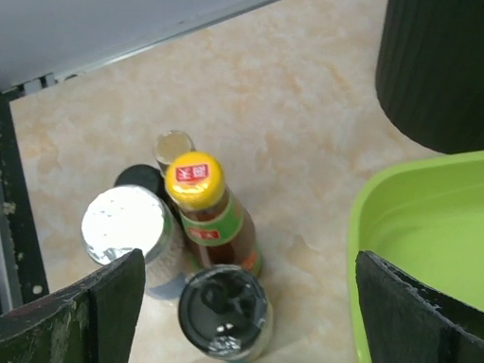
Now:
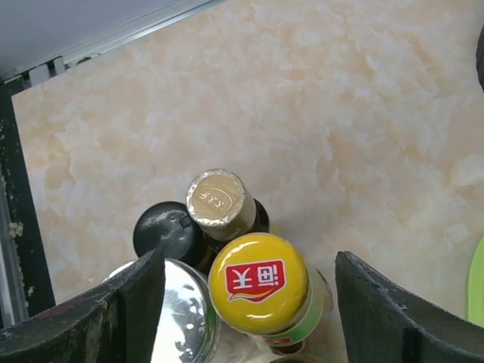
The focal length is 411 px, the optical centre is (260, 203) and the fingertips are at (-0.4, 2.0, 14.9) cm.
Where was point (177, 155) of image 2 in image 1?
[147, 149]
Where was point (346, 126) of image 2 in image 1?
[278, 127]
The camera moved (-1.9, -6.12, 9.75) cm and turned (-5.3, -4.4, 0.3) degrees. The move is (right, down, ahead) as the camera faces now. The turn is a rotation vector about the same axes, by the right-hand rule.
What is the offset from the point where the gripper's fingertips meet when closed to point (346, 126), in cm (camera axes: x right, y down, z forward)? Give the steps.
Match in image 1: (278, 127)
Lens distortion: small
Without the rotation = (278, 127) rotated by (5.3, 4.4, -0.3) degrees = (310, 86)
Shift in y = 86 - 126 = -40 px
Pixels from centre = 86 - 203 = -117 px
Depth = (focal length * move down - pixels from centre * move ahead) / shift = (411 * (-6.12) - (-117) * 9.75) / (-40) = (-2515.32 - (-1140.75)) / (-40) = -1374.57 / (-40) = 34.4 cm
Right of the camera = (x - centre x) * depth / focal length = (346 - 260) * 34.4 / 411 = 7.2 cm
Down from the camera = (y - centre y) * depth / focal length = (126 - 203) * 34.4 / 411 = -6.4 cm
Offset = (right, down, depth) - fingertips = (7.2, -6.4, 34.4) - (-0.4, 2.0, 14.9) = (7.6, -8.4, 19.5) cm
If I closed now, would that point be between the fingertips? no
